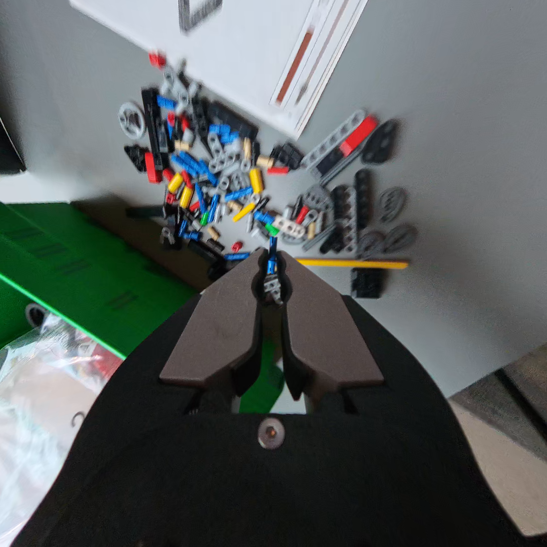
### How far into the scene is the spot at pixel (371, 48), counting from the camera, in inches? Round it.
5 in

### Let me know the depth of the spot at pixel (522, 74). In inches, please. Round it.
5 in

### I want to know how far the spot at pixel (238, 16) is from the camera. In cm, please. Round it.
14 cm

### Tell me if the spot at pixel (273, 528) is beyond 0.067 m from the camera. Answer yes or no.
no

